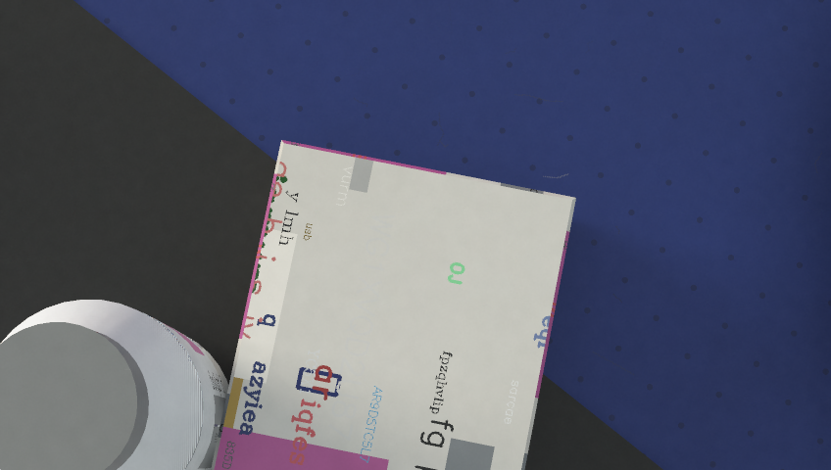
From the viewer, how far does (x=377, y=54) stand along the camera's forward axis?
40.8cm

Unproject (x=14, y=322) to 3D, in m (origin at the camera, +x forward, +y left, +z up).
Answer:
(0.399, 0.097, -0.021)

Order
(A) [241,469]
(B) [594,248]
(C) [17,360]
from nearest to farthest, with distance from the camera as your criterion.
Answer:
(C) [17,360] → (A) [241,469] → (B) [594,248]

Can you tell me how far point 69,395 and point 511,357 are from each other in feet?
0.356

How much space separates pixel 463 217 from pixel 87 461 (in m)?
0.112

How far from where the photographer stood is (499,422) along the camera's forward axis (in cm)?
36.8

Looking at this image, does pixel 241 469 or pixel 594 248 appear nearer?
pixel 241 469

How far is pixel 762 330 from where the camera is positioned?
15.72 inches

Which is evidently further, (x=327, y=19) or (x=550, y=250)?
(x=327, y=19)

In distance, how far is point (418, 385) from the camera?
369 mm

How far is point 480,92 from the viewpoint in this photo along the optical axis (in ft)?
1.336

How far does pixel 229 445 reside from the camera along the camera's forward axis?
0.367m

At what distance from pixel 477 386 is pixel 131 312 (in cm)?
8.2

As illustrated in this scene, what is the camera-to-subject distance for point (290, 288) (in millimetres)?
372

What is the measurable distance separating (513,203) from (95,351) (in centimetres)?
11.2

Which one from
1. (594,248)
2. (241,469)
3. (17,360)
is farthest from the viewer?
(594,248)

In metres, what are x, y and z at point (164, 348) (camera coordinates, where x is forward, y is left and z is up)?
(0.327, 0.050, -0.022)

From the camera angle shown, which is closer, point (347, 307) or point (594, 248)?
point (347, 307)

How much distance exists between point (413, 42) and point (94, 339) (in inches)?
5.45

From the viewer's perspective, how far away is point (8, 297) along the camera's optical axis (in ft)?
1.312

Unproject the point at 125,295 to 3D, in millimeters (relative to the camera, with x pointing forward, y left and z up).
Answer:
(400, 70, -15)

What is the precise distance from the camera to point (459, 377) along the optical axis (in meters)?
0.369

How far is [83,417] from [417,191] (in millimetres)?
105
